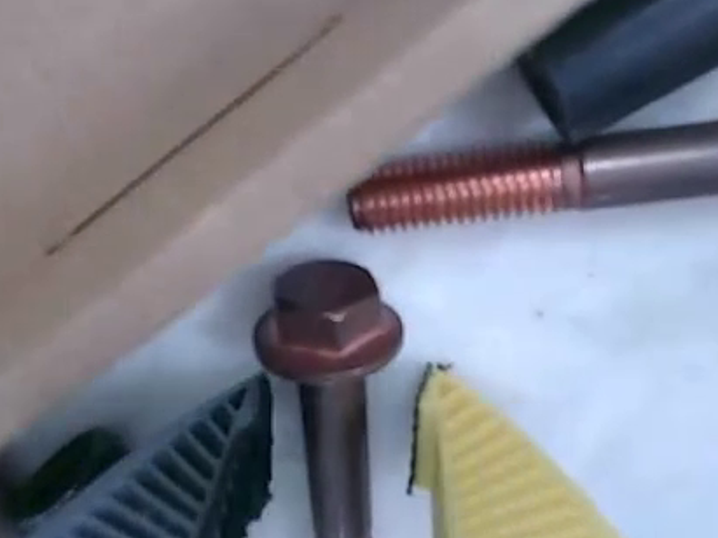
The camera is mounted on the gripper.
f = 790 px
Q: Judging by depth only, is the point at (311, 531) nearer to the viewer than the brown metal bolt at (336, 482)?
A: Nope
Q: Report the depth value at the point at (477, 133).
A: 12 cm
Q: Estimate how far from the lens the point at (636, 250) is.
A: 12 cm
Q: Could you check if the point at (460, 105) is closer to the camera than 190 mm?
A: Yep
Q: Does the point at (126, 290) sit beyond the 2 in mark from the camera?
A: Yep
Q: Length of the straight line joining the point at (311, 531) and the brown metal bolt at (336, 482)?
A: 3 cm
